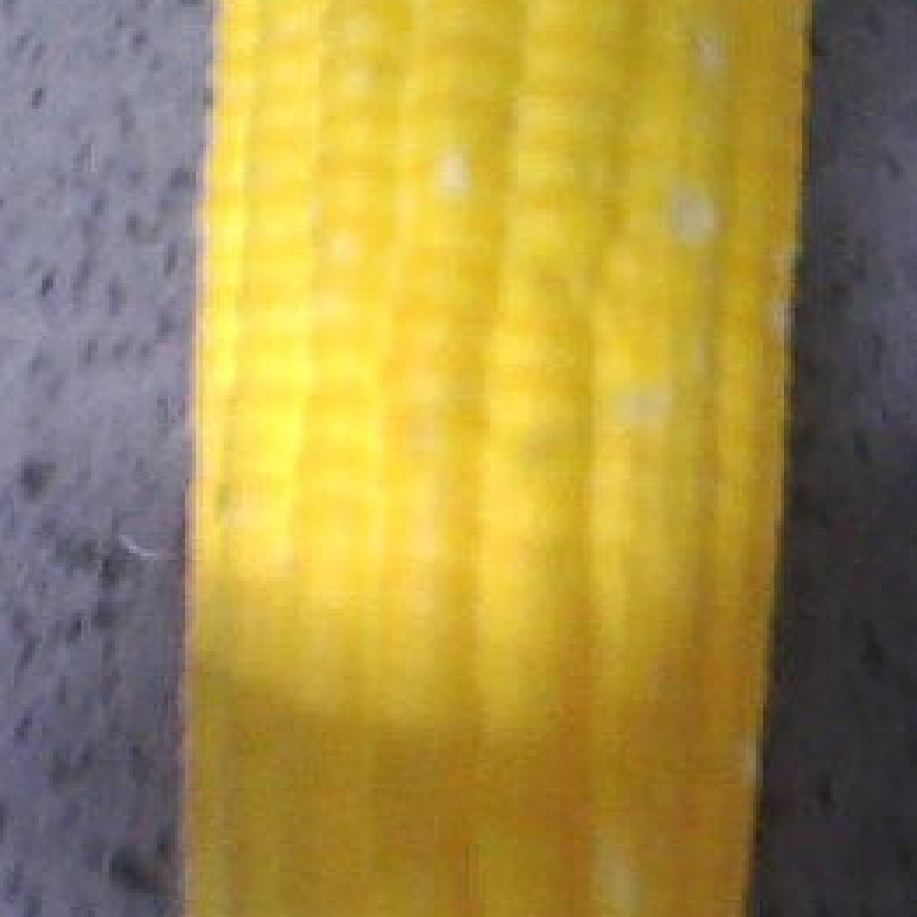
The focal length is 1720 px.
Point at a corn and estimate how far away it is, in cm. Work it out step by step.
Position in the image: (498, 358)
Endpoints: (192, 414), (787, 439)
Apparent size = sqrt((787 - 192)^2 + (439 - 414)^2) = 596 px
Actual size: about 4.8 cm
Distance from the camera = focal length * actual size / apparent size = 1720 * 4.8 / 596 = 13.9 cm
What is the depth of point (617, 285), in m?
0.129
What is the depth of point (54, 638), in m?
0.169
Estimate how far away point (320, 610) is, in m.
0.129
